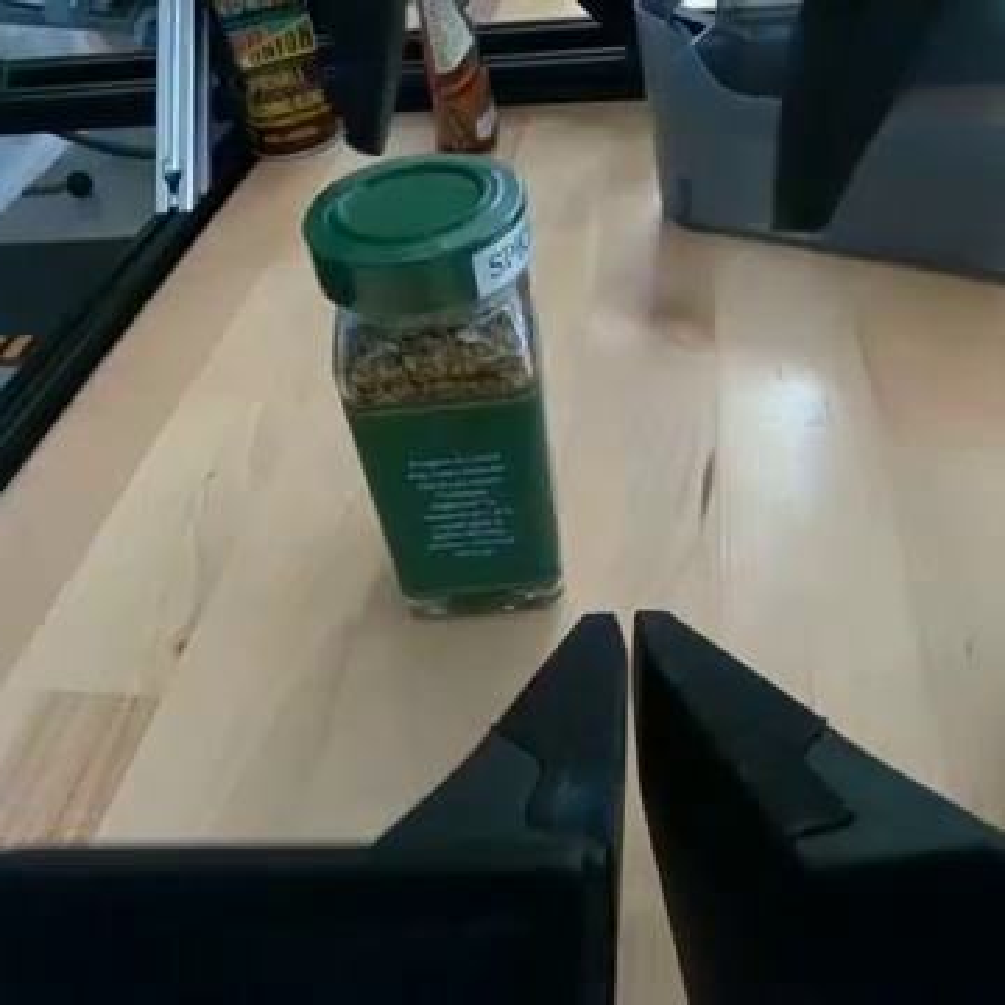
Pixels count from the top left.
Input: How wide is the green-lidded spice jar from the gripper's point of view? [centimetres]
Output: About 4.1 centimeters.
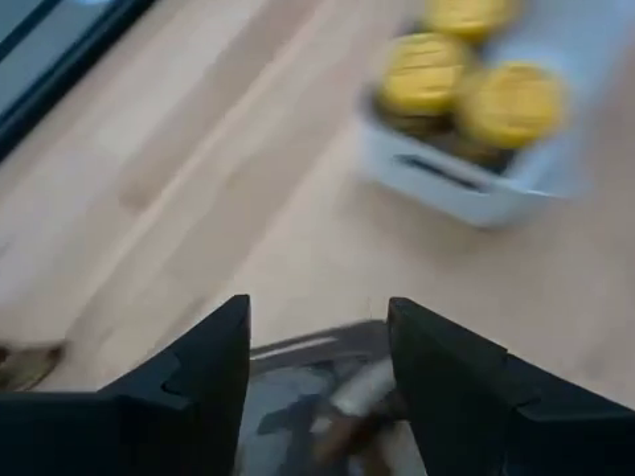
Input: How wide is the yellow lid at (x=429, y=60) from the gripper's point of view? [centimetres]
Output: About 3.9 centimeters.
